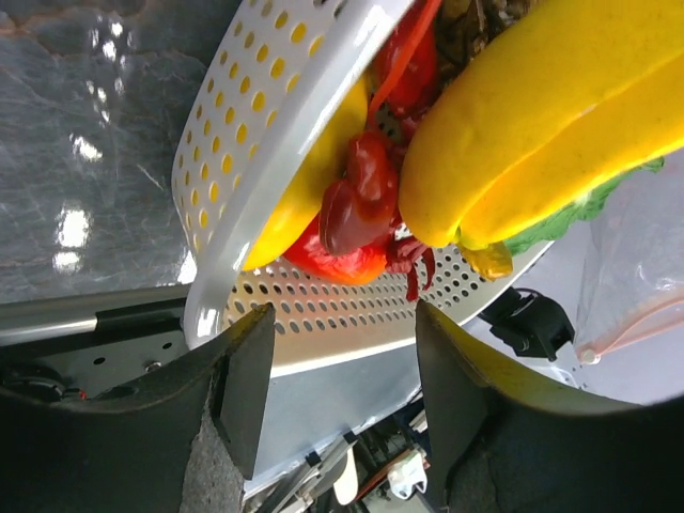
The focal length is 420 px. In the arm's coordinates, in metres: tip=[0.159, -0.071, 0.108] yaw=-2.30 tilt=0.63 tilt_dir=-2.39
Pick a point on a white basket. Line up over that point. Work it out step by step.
White basket: at (252, 127)
Spot straight below the gripper: (281, 235)
Offset right in the picture ≈ -0.002 m
Offset up in the picture ≈ 0.052 m
Picture right, in the arm's axes = (cos(yaw), sin(yaw)) = (cos(-2.30), sin(-2.30)) = (-0.666, -0.746)
Picture up, in the arm's axes = (-sin(yaw), cos(yaw)) = (0.746, -0.666)
Move = offset right × picture right + offset up × picture up = -0.002 × (-0.666, -0.746) + 0.052 × (0.746, -0.666) = (0.040, -0.033) m
Goal = tip + move = (0.159, -0.071) + (0.040, -0.033) = (0.199, -0.104) m
Distance to move = √(0.040² + (-0.033)²) = 0.052 m
Lined up to begin with (within 0.02 m)? 0.052 ≥ 0.02, so no
